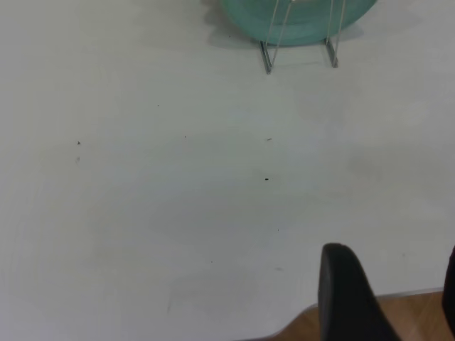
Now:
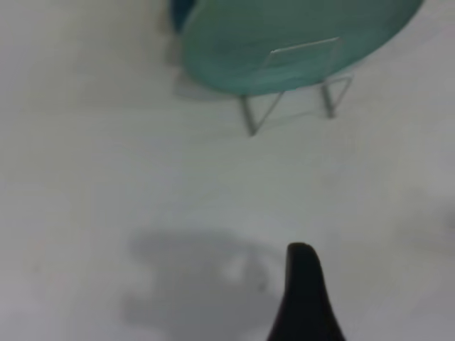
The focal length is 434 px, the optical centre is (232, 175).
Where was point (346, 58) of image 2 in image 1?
[345, 14]
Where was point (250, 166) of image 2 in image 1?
[264, 95]
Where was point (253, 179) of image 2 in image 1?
[265, 104]
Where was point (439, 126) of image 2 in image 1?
[426, 81]
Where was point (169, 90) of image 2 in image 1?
[204, 39]
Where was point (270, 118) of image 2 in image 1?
[283, 64]
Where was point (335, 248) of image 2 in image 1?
[333, 161]
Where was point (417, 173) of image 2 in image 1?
[408, 112]
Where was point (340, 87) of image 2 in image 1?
[342, 48]
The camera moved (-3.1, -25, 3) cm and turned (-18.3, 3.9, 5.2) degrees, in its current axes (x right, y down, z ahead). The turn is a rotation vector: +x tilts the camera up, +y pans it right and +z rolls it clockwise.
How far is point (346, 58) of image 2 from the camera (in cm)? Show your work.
In image 1: (345, 14)
Lens distortion: small
With the camera's turn undone = (345, 14) rotated by (18.3, -3.9, -5.2) degrees = (308, -178)
Disparity in y = -178 - 58 = -236 px
Pixels from centre = -178 - 175 = -353 px
Depth = (focal length × move down - pixels from centre × move ahead) / disparity = (434 × (-25) - (-353) × 3) / (-236) = (-10850 - (-1059)) / (-236) = -9791 / (-236) = 41.5 cm
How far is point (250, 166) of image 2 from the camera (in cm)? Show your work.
In image 1: (264, 95)
Lens distortion: small
With the camera's turn undone = (264, 95) rotated by (18.3, -3.9, -5.2) degrees = (221, -64)
Disparity in y = -64 - 166 = -230 px
Pixels from centre = -64 - 175 = -239 px
Depth = (focal length × move down - pixels from centre × move ahead) / disparity = (434 × (-25) - (-239) × 3) / (-230) = (-10850 - (-717)) / (-230) = -10133 / (-230) = 44.1 cm
